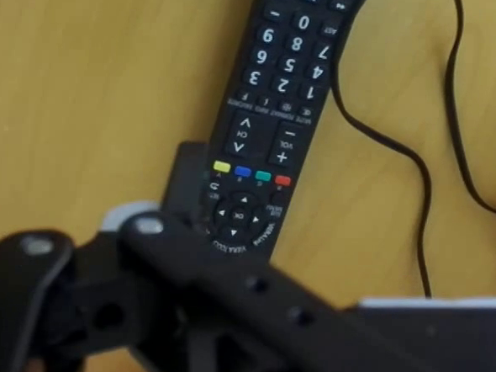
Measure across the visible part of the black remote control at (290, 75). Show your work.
Physical span ≈ 4.8 cm
Endpoints: (236, 59), (328, 87)
Apparent span = sqrt((328 - 236)^2 + (87 - 59)^2) = 96 px
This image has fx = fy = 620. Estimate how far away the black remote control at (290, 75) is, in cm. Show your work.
Depth = focal length * physical span / apparent span = 620 * 4.8 / 96 = 31.0 cm
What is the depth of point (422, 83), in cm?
34.4
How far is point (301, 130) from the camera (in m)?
0.30
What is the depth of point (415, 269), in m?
0.38
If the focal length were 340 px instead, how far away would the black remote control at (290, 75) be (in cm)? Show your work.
Depth = focal length * physical span / apparent span = 340 * 4.8 / 96 = 17.0 cm
